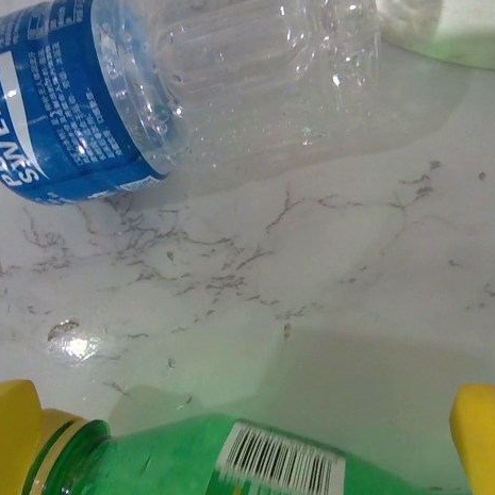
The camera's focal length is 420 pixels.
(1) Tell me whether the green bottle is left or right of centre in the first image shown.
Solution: left
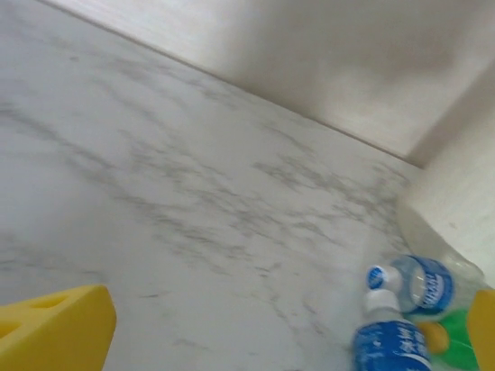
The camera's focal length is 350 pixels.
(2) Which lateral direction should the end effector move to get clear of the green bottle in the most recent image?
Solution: left
